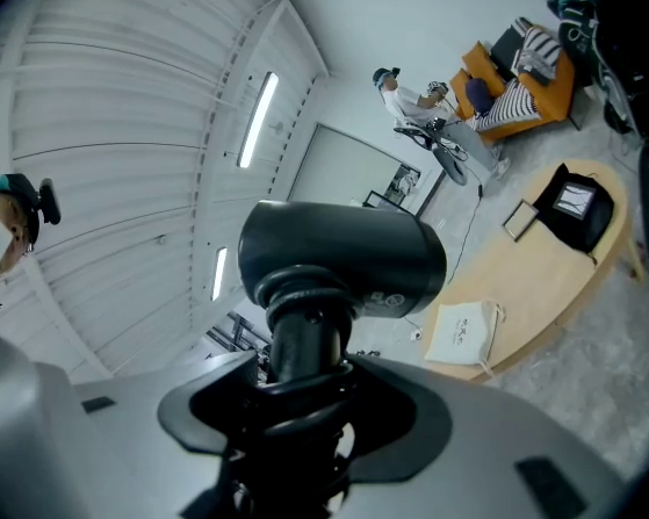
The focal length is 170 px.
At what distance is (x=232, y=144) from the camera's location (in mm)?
1933

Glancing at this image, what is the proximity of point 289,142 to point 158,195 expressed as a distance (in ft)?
9.092

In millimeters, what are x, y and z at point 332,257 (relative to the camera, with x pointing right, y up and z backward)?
(5, 1, -98)

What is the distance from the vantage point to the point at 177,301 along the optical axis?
220.9cm

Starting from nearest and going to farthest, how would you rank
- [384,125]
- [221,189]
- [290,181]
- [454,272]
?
[454,272] → [221,189] → [384,125] → [290,181]

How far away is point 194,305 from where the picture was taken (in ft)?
8.861

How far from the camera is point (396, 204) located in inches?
120.25

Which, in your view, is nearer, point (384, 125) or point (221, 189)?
point (221, 189)

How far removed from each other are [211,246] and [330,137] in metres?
3.094

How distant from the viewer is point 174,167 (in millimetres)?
1344

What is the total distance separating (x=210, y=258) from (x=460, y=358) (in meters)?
3.246

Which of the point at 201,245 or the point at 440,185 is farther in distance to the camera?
the point at 440,185

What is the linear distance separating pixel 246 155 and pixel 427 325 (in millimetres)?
2312

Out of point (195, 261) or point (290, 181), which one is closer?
point (195, 261)

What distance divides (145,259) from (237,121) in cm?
204.2

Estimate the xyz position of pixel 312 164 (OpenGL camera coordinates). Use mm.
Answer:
(-217, 2019, -3486)

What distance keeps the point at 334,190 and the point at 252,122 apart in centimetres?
222.9

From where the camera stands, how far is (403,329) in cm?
171.4

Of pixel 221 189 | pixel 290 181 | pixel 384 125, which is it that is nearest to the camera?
pixel 221 189

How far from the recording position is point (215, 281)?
2519 millimetres

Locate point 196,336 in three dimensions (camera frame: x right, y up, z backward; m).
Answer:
(-2.850, -1.717, -3.136)

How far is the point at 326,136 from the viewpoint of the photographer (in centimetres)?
323.4

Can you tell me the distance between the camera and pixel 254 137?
1.723m
